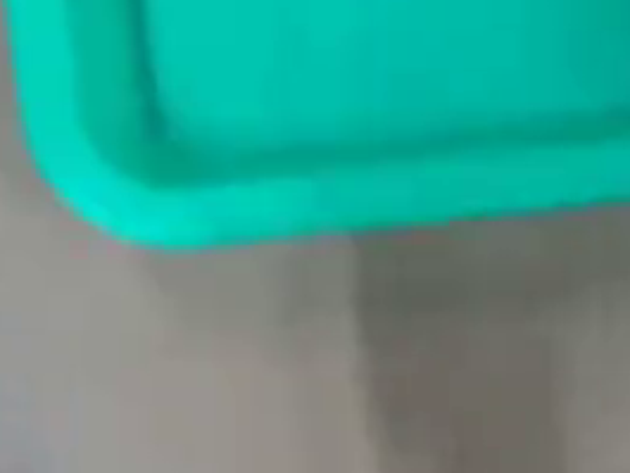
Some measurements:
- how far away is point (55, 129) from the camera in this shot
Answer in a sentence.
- The distance between the lens and point (55, 129) is 22.2 cm.
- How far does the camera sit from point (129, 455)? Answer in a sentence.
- The distance between the lens and point (129, 455) is 25.2 cm.
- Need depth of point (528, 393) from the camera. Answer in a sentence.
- The image puts point (528, 393) at a depth of 25.2 cm.
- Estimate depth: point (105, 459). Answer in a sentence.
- The z-distance from the camera to point (105, 459) is 25.1 cm.
